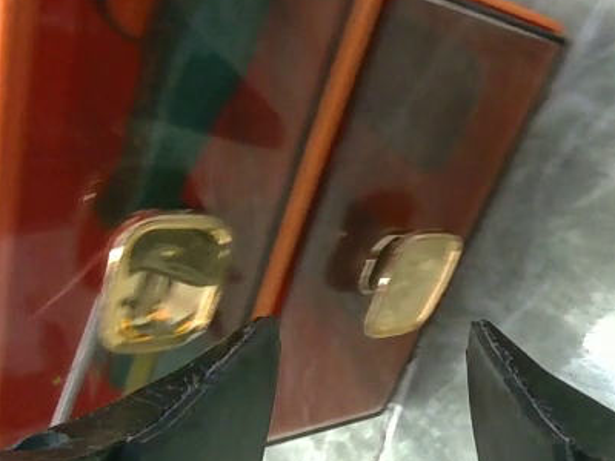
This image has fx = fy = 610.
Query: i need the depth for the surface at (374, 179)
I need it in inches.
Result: Approximately 6.7 in.
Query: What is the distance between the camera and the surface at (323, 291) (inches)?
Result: Approximately 7.3 in.
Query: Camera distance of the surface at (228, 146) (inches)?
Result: Approximately 5.8 in.
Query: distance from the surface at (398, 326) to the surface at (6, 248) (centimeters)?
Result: Approximately 10.8 cm.
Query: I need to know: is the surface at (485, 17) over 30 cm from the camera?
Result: Nope.
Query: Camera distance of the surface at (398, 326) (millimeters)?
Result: Approximately 188 mm.
